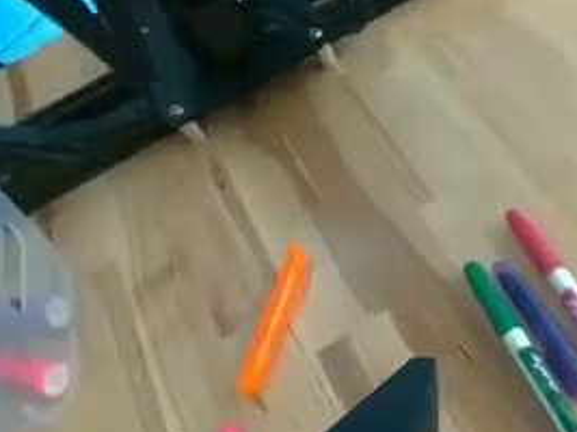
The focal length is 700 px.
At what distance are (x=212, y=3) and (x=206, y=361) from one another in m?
0.231

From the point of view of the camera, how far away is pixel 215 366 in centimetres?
39.7

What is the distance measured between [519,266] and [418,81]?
16.6 centimetres

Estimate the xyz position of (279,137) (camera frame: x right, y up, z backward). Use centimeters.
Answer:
(-0.3, 5.2, -48.5)

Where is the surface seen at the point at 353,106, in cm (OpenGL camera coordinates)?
(4.5, 7.2, -47.4)

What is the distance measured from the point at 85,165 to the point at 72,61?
0.470ft

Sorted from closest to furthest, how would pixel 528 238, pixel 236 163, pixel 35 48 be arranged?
pixel 528 238 → pixel 236 163 → pixel 35 48

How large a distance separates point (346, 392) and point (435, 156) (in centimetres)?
15.4

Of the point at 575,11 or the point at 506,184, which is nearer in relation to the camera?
the point at 506,184

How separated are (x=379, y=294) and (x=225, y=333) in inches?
3.56

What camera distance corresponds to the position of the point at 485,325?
340 mm

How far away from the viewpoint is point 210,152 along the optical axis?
0.504 meters

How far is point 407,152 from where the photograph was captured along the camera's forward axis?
43.1 centimetres

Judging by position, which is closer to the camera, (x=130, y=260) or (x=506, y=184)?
(x=506, y=184)

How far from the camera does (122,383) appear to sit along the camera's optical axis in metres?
0.417

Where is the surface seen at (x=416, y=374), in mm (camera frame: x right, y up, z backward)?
(17, -22, -94)

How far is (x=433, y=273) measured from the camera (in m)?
0.371

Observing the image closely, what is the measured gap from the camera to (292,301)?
39.6 centimetres

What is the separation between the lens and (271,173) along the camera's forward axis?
1.533 feet

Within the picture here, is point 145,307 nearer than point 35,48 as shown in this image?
Yes

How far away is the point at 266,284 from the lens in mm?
416

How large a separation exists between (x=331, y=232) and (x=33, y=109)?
310 millimetres

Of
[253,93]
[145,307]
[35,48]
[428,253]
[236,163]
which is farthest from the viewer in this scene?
[35,48]
